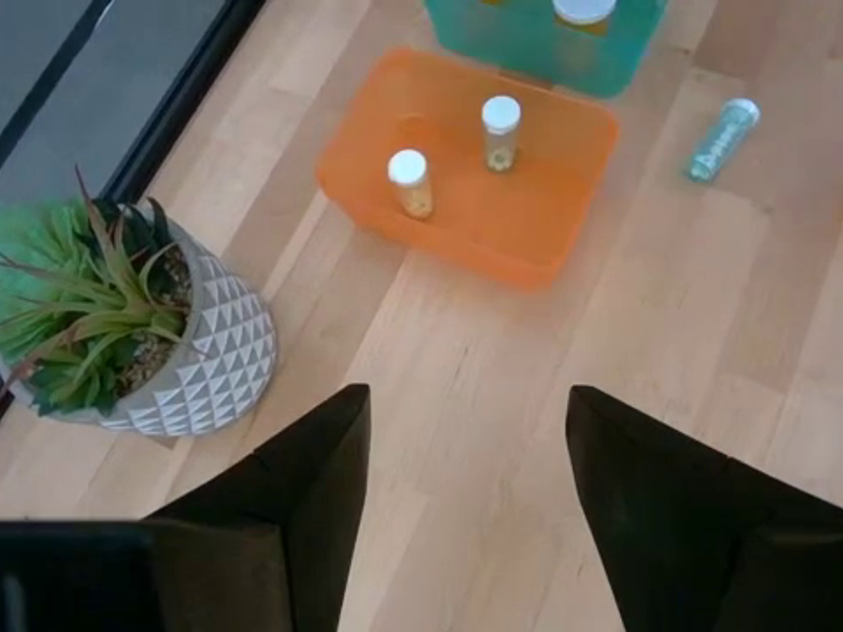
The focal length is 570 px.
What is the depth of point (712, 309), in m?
0.402
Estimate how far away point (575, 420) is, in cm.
10.0
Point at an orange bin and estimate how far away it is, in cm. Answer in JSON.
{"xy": [503, 227], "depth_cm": 44.1}
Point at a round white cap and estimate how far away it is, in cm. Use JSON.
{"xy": [408, 160], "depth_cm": 39.5}
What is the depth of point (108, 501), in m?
0.419
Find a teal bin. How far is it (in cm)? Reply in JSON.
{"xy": [510, 34], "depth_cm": 44.1}
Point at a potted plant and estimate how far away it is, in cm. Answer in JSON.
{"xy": [123, 327], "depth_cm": 29.5}
